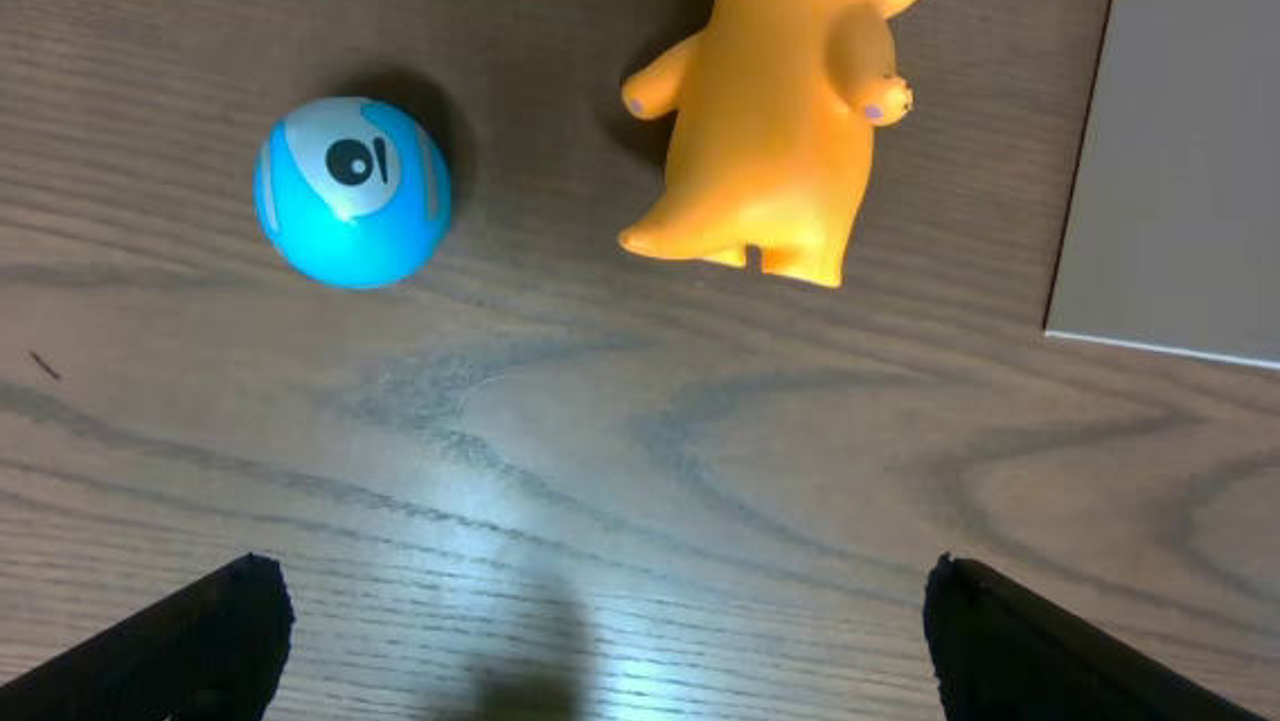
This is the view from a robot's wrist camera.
Q1. I'm about to grab the blue ball. How wide is it? Reply in plain English.
A1. Looks like 0.055 metres.

Q2. What is the depth value of the yellow toy? Reply in plain English.
A2. Looks like 0.205 metres.

Q3. From this vantage point, how far off is the blue ball? Reply in plain English.
A3. 0.204 metres or so.

